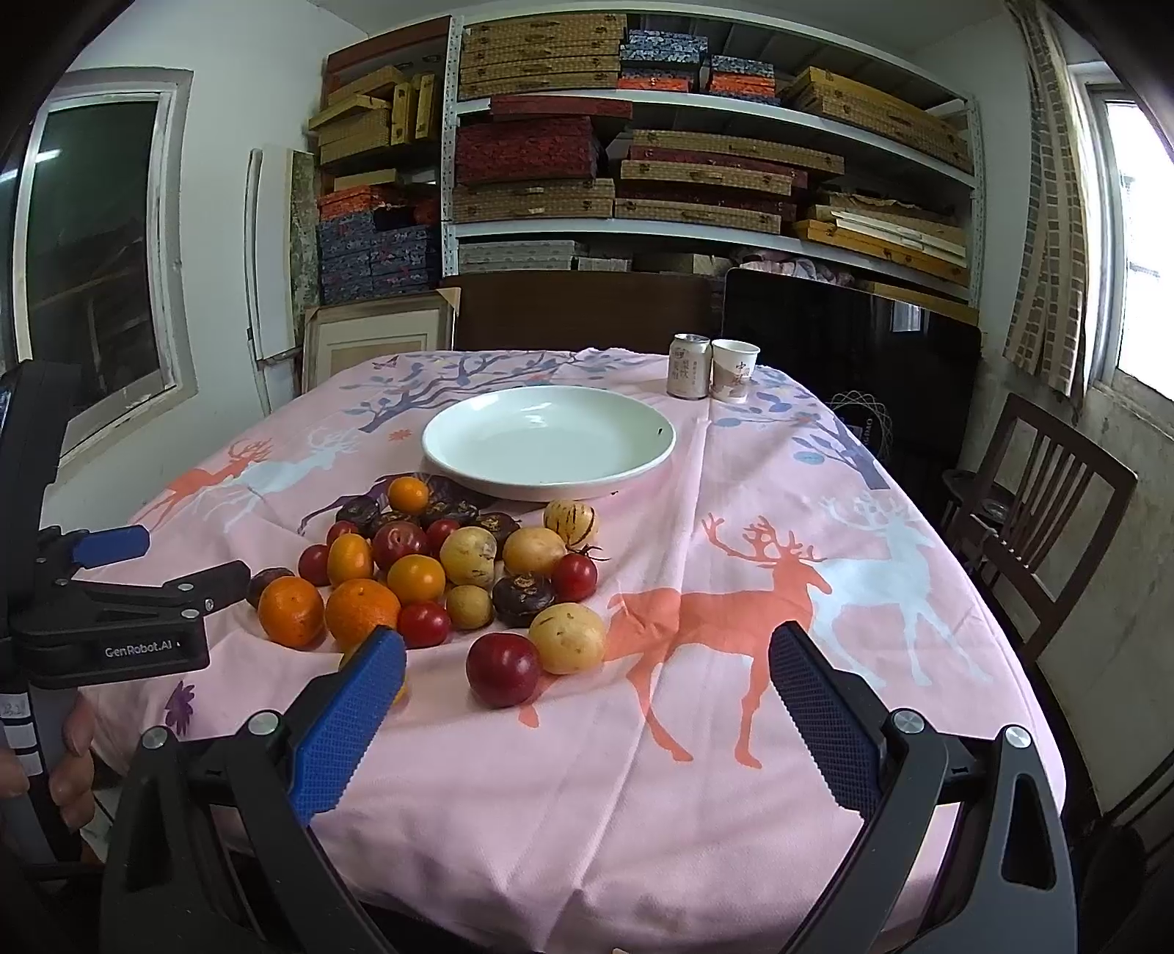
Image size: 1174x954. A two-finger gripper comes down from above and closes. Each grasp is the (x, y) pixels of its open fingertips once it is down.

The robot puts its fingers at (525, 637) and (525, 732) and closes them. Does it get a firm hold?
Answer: No

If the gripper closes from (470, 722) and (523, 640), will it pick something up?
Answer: No

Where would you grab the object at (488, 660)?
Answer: [[451, 680], [558, 681]]

